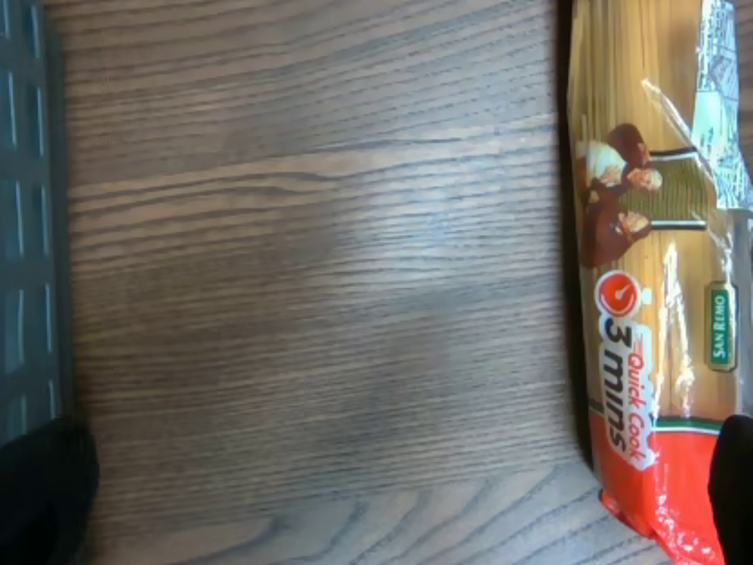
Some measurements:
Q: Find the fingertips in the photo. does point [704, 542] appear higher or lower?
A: Point [704, 542] is lower in the photo.
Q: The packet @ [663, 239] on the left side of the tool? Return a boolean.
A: false
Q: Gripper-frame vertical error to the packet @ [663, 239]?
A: You'd move 26 mm down.
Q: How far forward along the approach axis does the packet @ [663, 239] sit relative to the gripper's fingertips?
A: The packet @ [663, 239]: 132 mm.
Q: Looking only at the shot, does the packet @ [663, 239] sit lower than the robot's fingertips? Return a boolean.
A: False.
